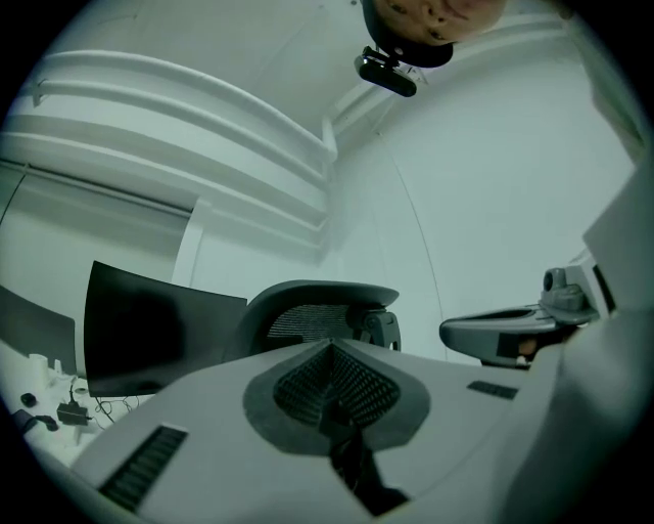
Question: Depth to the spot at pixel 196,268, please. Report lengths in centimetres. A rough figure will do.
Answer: 65

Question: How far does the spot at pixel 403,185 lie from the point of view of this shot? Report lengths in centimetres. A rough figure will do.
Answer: 99

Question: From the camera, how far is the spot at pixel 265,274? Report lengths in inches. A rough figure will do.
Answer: 37

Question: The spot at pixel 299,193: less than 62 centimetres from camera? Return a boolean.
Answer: false

